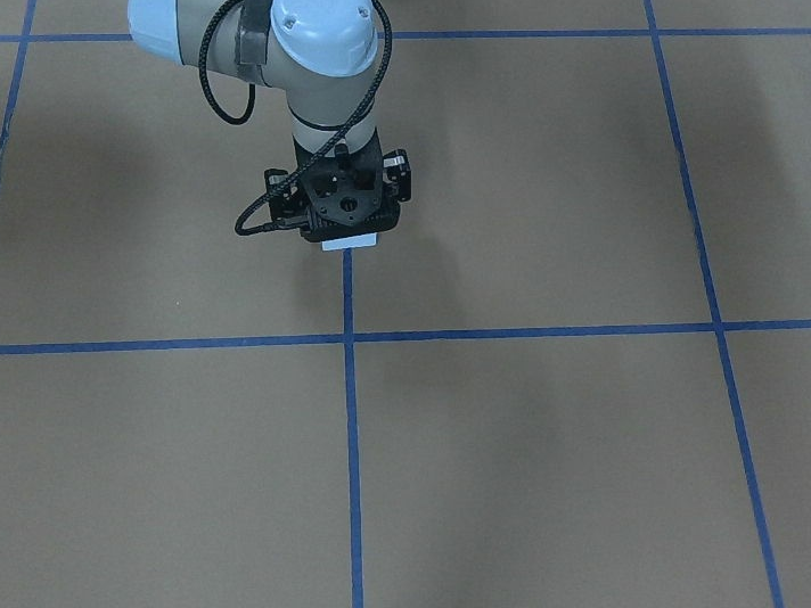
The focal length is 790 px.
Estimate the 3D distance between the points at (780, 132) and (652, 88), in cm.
16.5
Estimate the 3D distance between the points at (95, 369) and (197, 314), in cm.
11.5
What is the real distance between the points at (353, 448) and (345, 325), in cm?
13.0
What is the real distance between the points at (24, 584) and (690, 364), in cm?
69.2
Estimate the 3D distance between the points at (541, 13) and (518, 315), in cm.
41.9
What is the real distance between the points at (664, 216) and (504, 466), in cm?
34.9
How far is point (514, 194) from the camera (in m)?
0.92
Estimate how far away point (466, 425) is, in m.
0.80
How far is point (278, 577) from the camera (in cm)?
73.5
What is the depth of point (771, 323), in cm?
86.5
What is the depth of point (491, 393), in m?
0.81
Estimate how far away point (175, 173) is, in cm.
90.9
